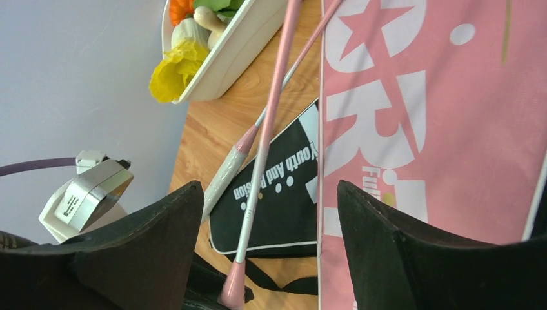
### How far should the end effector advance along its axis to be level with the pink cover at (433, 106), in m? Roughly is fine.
0.08 meters in the pointing direction.

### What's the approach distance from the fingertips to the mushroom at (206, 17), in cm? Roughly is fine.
It's 35 centimeters.

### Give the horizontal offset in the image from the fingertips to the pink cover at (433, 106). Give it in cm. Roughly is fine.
About 13 centimeters to the right.

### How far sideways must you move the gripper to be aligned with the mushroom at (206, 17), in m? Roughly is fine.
It comes to 0.10 meters to the left.

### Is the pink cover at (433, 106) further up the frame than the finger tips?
Yes.

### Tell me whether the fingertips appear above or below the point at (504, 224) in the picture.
In the picture, the fingertips are above the point at (504, 224).

